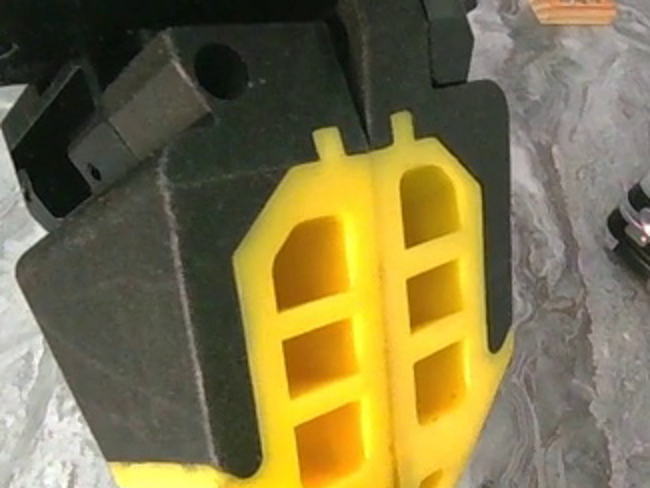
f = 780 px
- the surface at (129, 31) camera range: 9 centimeters
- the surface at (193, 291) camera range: 8 centimeters
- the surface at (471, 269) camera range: 11 centimeters
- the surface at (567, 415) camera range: 36 centimeters
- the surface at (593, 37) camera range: 53 centimeters
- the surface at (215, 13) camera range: 9 centimeters
